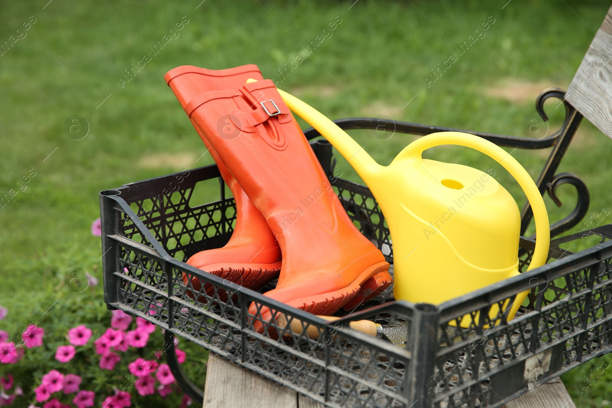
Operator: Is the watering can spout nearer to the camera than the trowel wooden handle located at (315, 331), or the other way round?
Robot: the trowel wooden handle
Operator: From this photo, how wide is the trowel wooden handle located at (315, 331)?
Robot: approx. 2.5cm
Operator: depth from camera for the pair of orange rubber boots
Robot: approx. 109.6cm
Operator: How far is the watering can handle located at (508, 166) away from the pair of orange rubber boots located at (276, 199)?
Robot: approx. 28.4cm
